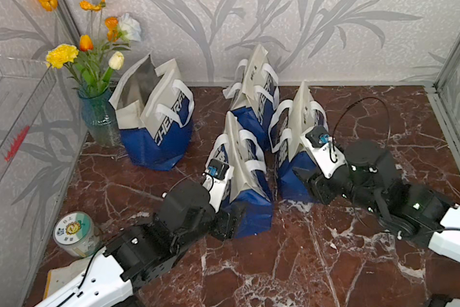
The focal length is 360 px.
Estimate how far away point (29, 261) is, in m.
0.90
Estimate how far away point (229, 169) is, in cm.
67.1
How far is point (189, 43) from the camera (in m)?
1.15
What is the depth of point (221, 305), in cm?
79.8
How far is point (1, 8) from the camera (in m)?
0.81
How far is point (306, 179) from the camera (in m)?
0.65
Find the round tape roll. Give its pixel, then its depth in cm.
(75, 233), 81.5 cm
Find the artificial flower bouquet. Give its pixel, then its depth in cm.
(91, 64), 93.2 cm
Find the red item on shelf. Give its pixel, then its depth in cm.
(16, 144), 68.4 cm
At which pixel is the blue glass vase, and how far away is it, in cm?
(99, 114), 98.9 cm
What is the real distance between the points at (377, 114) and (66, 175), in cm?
98.3
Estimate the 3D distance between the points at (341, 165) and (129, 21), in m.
0.72
